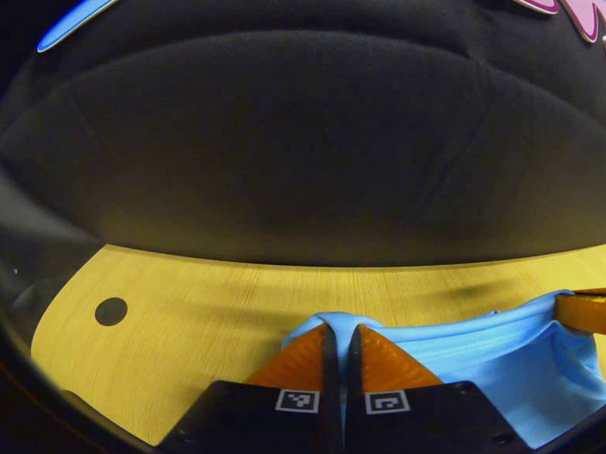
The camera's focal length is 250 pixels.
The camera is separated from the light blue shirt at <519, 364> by 124 mm.
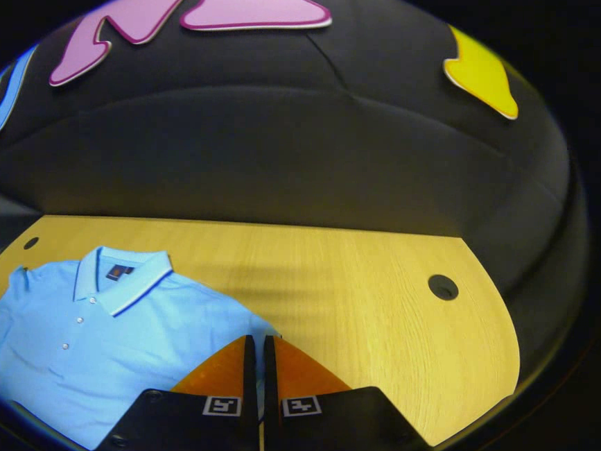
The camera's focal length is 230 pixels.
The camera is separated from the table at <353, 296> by 254 mm.
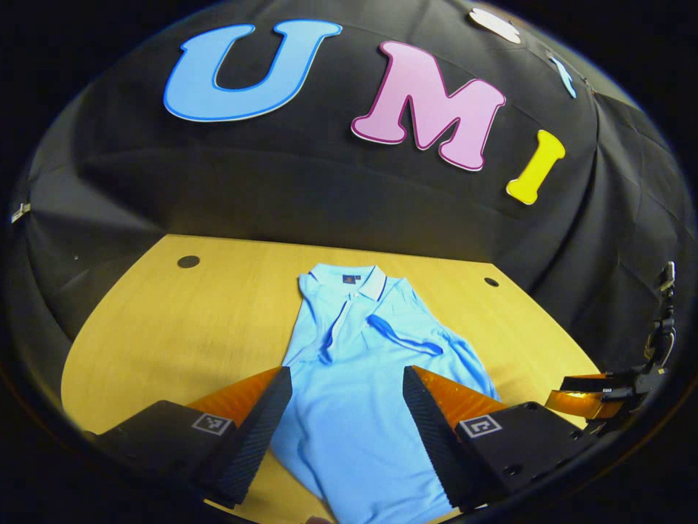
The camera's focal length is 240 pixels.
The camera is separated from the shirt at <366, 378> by 266 mm.
